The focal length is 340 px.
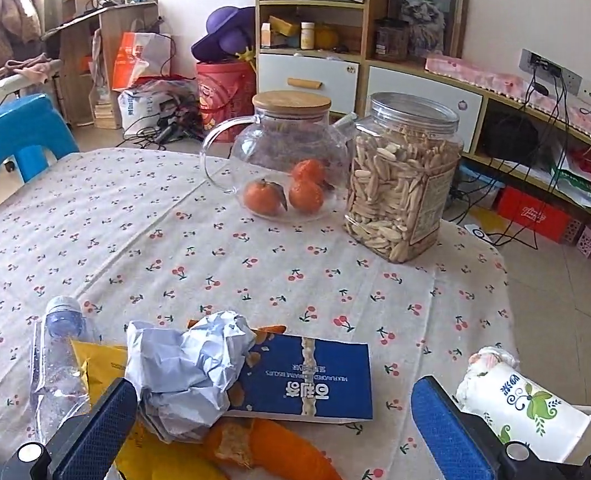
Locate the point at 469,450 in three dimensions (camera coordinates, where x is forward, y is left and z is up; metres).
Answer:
(0.064, -0.045, -0.050)

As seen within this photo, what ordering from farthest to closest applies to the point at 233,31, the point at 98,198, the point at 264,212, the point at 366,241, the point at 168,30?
1. the point at 168,30
2. the point at 233,31
3. the point at 98,198
4. the point at 264,212
5. the point at 366,241

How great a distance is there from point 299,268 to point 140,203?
224mm

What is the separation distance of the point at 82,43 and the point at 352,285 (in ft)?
7.917

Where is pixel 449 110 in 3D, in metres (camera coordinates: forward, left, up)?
(0.288, -0.148, 0.129)

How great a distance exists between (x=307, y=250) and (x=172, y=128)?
1.293 m

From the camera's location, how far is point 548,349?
0.612 meters

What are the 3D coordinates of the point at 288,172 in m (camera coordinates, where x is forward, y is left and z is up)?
(0.357, 0.007, 0.072)

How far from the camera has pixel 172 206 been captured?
387 millimetres

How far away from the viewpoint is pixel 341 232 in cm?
36.7

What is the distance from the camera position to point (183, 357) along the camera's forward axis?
0.616 feet

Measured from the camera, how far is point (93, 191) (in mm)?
427

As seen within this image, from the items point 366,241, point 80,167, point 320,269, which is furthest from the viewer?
point 80,167

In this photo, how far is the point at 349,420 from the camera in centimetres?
19.0

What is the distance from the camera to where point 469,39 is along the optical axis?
0.977m

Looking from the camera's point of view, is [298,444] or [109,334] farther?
[109,334]

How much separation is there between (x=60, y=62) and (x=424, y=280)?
2.041 meters

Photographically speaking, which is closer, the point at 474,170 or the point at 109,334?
the point at 109,334

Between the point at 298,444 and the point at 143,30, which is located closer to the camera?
the point at 298,444

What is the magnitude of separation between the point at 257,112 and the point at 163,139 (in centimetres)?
123.1

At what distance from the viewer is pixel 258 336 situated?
21.2 cm

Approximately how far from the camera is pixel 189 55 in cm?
149.8

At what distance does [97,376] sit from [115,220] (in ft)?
0.826
